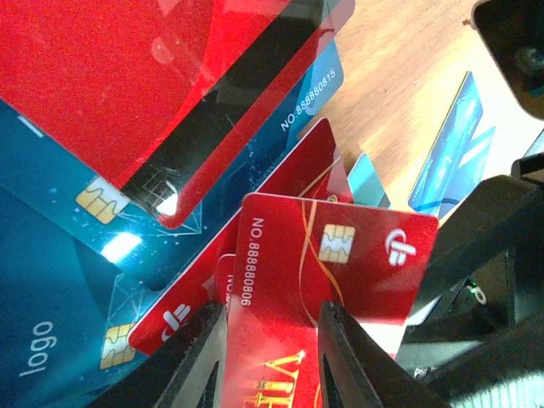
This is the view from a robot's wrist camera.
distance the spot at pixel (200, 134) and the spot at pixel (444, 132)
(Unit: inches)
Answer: Best guess: 6.7 inches.
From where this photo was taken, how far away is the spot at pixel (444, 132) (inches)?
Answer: About 7.6 inches.
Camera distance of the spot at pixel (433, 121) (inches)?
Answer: About 7.0 inches from the camera.
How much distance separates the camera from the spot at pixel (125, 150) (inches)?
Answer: It's roughly 2.5 inches from the lens.
